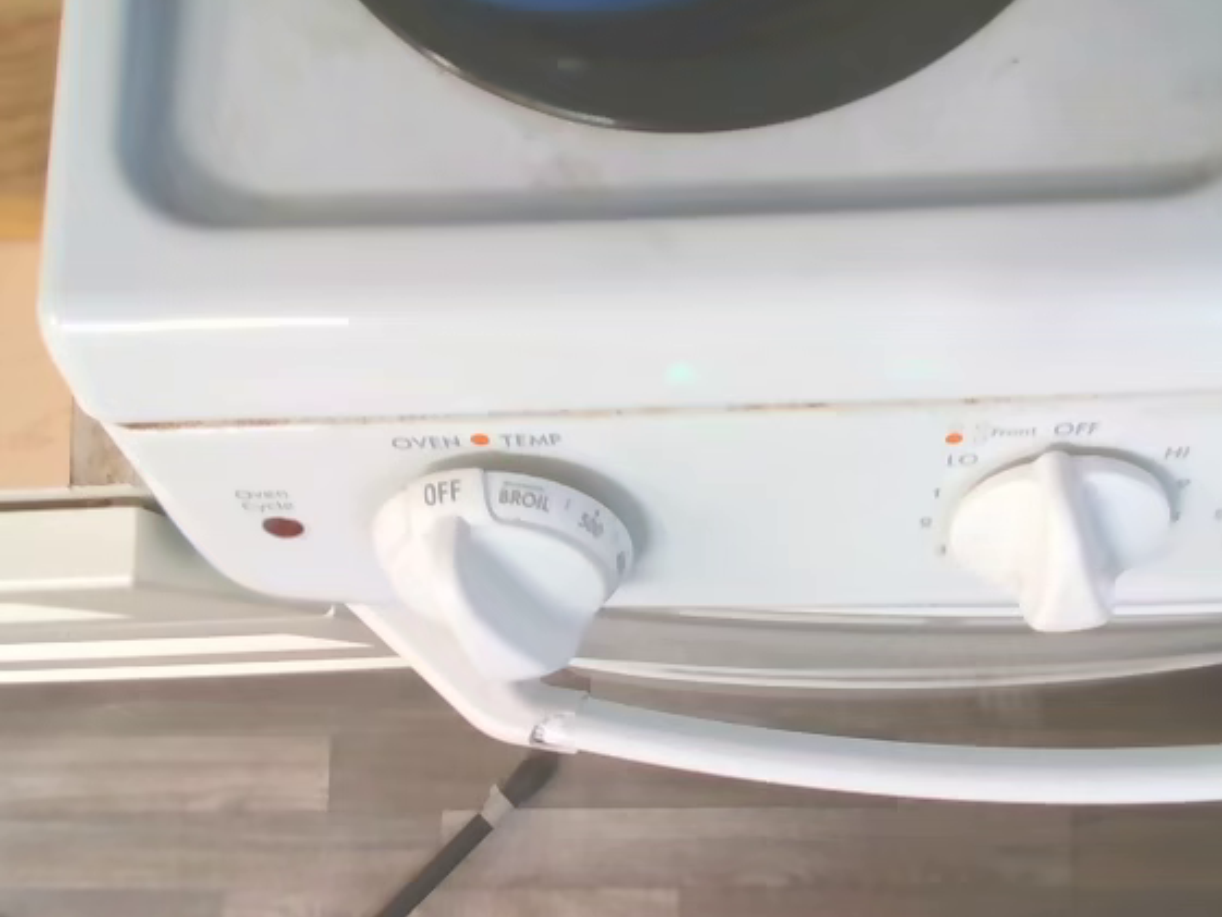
Tell me the width of the oven temperature knob at pixel column 491, row 560 in the real world. Use a full sentence. The real width of the oven temperature knob at pixel column 491, row 560 is roughly 2.1 in.
What's the spatial distance between the oven temperature knob at pixel column 491, row 560 and the burner knob at pixel column 1061, row 536? Use a full sentence. Going straight from the oven temperature knob at pixel column 491, row 560 to the burner knob at pixel column 1061, row 536 covers 5.0 in.
